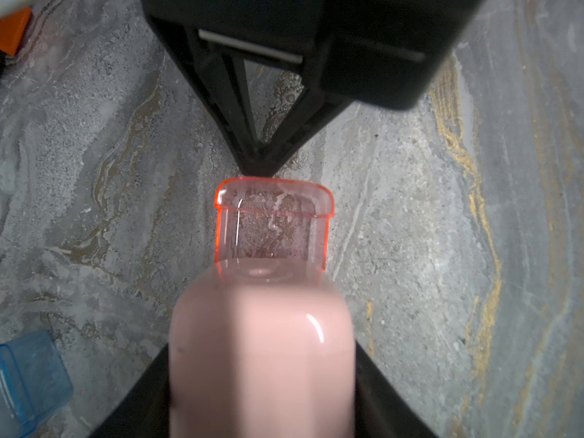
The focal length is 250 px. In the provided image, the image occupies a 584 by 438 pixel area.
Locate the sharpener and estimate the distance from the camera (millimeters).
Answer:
(260, 360), 68 millimeters

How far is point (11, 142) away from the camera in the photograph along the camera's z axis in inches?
5.87

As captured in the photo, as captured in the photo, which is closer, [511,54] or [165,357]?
[165,357]

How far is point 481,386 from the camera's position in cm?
13.9

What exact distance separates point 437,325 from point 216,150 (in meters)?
0.150

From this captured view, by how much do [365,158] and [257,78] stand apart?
0.251 ft

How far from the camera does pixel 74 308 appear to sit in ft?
0.489

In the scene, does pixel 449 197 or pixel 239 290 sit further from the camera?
pixel 449 197

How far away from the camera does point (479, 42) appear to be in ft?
0.448

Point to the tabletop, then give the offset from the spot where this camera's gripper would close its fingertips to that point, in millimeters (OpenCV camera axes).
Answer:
(70, 190), offset (-138, -64, 51)

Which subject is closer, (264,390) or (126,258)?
(264,390)

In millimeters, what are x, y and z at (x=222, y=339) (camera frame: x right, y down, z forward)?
(-20, 31, 67)

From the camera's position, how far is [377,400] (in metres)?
0.074

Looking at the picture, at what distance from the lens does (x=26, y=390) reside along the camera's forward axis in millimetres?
151

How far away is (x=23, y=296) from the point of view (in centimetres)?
15.1

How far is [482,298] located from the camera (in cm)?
13.9

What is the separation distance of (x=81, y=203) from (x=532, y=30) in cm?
27.4

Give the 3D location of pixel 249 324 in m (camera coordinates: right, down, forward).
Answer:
(-0.012, 0.027, 0.068)

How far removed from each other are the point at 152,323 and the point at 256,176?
0.353ft

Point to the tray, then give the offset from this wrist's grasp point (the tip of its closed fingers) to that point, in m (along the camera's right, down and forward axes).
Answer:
[273,223], offset (0.000, -0.044, 0.045)
